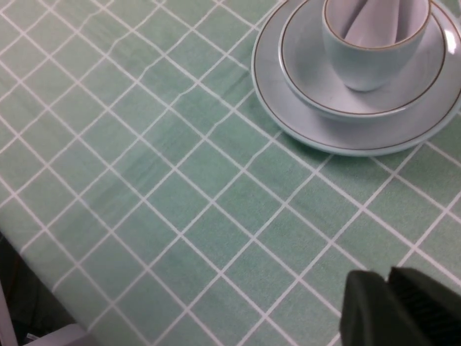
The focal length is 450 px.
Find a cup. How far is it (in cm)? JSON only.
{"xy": [365, 65], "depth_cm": 32.5}
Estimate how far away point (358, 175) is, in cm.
37.5
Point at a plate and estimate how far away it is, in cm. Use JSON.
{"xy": [383, 136], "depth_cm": 36.4}
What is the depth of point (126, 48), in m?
0.457
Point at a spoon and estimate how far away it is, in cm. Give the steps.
Position in the image: (372, 31)
Edges: (353, 21), (397, 25)
Size in pixels = sqrt((397 - 353)^2 + (25 - 21)^2) = 44 px
Real size: about 3.2 cm
Distance = focal length * real size / size in pixels = 450 * 3.2 / 44 = 32.7 cm
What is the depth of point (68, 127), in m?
0.435
